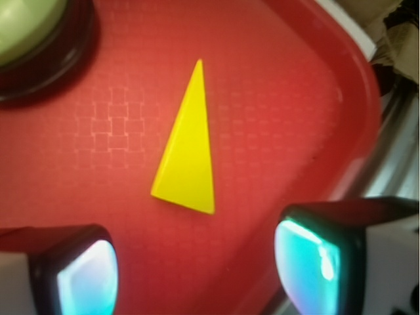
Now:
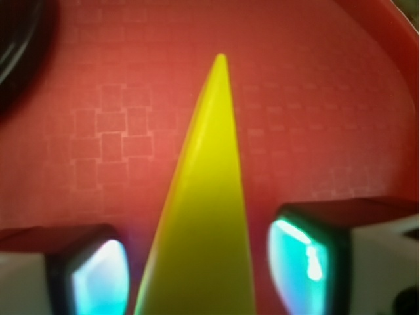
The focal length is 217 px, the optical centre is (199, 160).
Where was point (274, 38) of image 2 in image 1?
[238, 48]
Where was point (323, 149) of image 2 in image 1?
[265, 120]
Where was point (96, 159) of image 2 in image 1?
[125, 118]
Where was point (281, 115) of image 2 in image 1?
[239, 98]
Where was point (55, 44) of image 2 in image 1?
[98, 46]
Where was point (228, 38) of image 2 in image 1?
[208, 47]
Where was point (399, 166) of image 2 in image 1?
[320, 134]
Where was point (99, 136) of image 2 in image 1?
[127, 105]
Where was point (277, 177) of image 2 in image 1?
[234, 135]
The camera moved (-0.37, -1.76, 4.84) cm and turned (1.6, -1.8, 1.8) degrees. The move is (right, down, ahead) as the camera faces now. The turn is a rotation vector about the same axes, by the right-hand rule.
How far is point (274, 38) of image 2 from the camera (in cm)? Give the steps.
Same point in image 1: (238, 48)
Lens distortion: too large to triangulate
Depth ≈ 8.3 cm
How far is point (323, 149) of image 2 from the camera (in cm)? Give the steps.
Same point in image 1: (265, 120)
Lens distortion: small
Without the rotation = (265, 120) rotated by (-1.6, 1.8, -1.8) degrees = (271, 124)
Disparity in x = 271 - 323 = -52 px
Pixels from centre = 271 - 199 = 72 px
Depth = (focal length × move right - pixels from centre × move ahead) / disparity = (217 × (-0.37) - 72 × 4.84) / (-52) = (-80.29 - 348.48) / (-52) = -428.77 / (-52) = 8.2 cm
